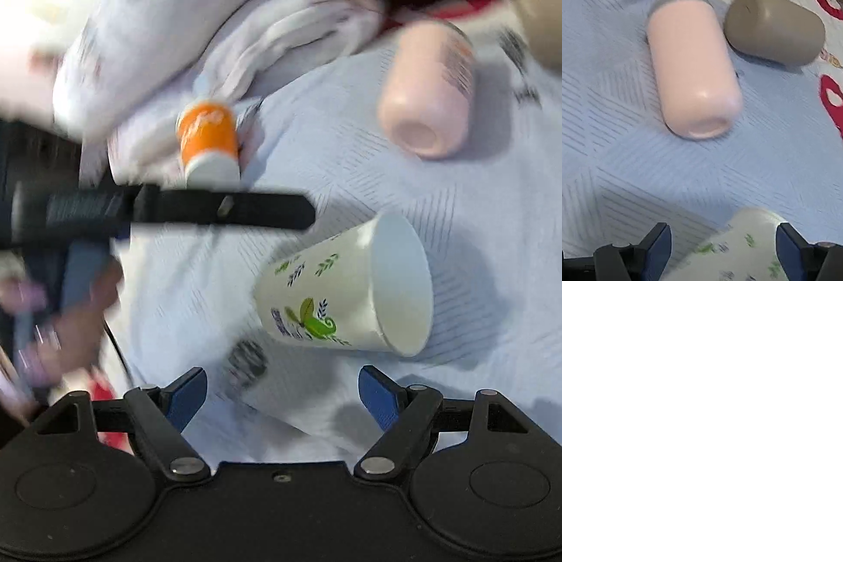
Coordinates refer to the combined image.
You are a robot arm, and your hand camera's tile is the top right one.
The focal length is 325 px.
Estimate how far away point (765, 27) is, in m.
0.309
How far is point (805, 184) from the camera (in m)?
0.321
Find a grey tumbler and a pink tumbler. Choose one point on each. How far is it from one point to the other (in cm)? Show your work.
Grey tumbler: at (776, 27), depth: about 31.3 cm
Pink tumbler: at (693, 72), depth: about 21.6 cm
Offset in the image plane: about 10.7 cm
Depth offset = 31.3 - 21.6 = 9.7 cm
Distance = sqrt(offset in the image plane^2 + depth offset^2) = sqrt(10.7^2 + 9.7^2) = 14.4 cm
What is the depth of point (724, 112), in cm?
22.4
